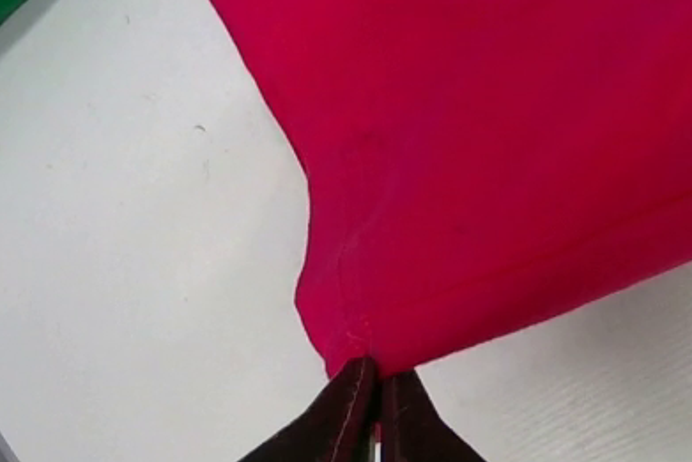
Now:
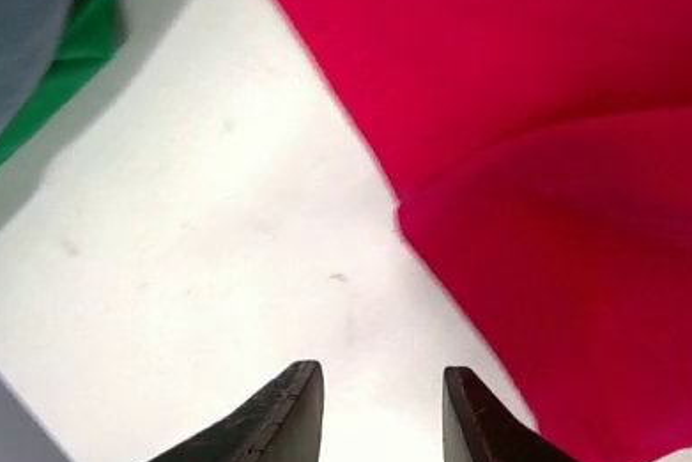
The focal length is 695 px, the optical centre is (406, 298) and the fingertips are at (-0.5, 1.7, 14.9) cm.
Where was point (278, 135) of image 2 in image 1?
[163, 21]
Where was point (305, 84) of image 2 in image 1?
out of view
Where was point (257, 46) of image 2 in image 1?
out of view
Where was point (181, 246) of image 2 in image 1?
[82, 125]
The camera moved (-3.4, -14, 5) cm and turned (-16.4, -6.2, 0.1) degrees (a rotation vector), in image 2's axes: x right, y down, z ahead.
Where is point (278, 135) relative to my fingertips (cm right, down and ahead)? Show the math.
Same point in image 1: (163, 21)
Lens distortion: small
Corrected for the turn = (163, 21) rotated by (16.4, 6.2, -0.1) degrees = (210, -231)
Parallax in y = -231 - 135 = -366 px
Pixels from centre = -231 - 298 = -529 px
Depth = (focal length * move down - pixels from centre * move ahead) / parallax = (695 * (-14) - (-529) * 5) / (-366) = (-9730 - (-2645)) / (-366) = -7085 / (-366) = 19.4 cm
Right of the camera = (x - centre x) * depth / focal length = (278 - 406) * 19.4 / 695 = -3.6 cm
Down from the camera = (y - centre y) * depth / focal length = (135 - 298) * 19.4 / 695 = -4.5 cm
From the fingertips = (right, down, depth) - fingertips = (-3.6, -4.5, 19.4) - (-0.5, 1.7, 14.9) = (-3.1, -6.2, 4.5) cm
Is that point where the fingertips would close? no
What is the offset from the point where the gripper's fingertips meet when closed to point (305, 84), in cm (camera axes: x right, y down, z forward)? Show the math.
Same point in image 1: out of view, so can't triangulate
Depth: about 18.1 cm
Right of the camera = (x - centre x) * depth / focal length = (305 - 406) * 18.1 / 695 = -2.6 cm
Down from the camera = (y - centre y) * depth / focal length = (84 - 298) * 18.1 / 695 = -5.6 cm
From the fingertips = (right, down, depth) - fingertips = (-2.6, -5.6, 18.1) - (-0.5, 1.7, 14.9) = (-2.1, -7.3, 3.2) cm
Is that point where the fingertips would close? no
